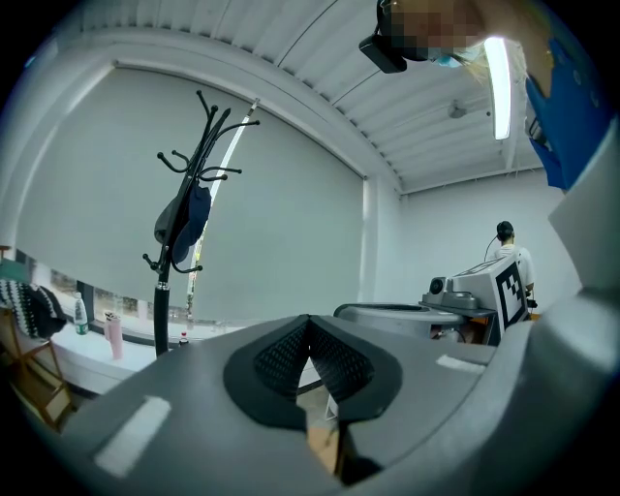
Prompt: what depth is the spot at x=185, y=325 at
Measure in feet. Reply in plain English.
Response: 2.7 ft.

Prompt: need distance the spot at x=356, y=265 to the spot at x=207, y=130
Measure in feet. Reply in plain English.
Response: I'd say 5.9 ft.

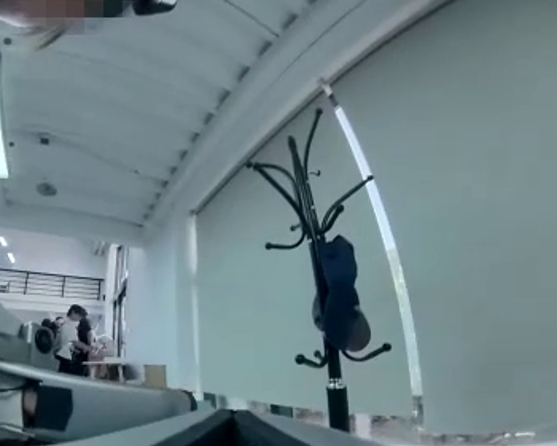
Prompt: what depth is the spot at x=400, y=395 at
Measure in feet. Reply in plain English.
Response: 2.4 ft.

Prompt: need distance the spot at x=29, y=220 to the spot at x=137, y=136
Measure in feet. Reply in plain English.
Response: I'd say 5.5 ft.

